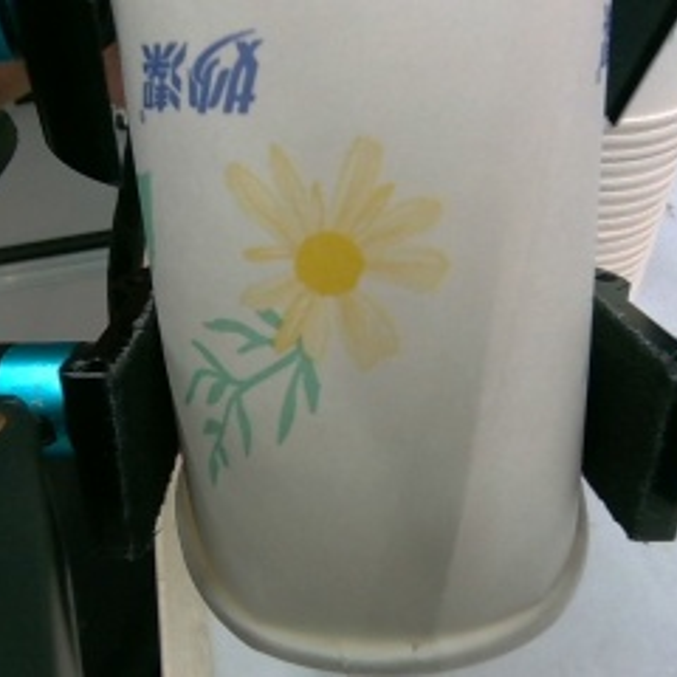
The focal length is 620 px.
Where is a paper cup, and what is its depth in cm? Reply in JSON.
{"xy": [368, 153], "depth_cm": 6.6}
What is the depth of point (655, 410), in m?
0.082
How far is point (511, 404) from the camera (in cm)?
7.7
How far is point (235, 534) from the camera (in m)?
0.083
